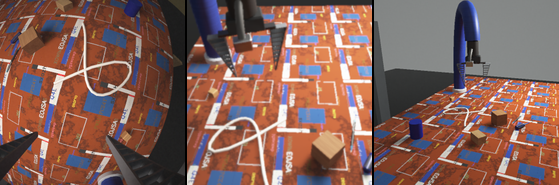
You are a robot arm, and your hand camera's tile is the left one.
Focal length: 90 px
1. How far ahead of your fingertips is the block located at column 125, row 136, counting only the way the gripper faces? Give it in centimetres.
It's 7.8 cm.
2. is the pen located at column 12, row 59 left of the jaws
yes
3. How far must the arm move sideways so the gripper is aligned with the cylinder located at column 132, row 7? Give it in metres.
0.174 m to the right to line up with the cylinder located at column 132, row 7.
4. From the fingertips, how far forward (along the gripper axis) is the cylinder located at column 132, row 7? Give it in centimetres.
5.0 cm more.
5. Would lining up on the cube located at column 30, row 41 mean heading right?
no
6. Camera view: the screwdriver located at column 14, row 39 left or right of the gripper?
For the screwdriver located at column 14, row 39, it's left.
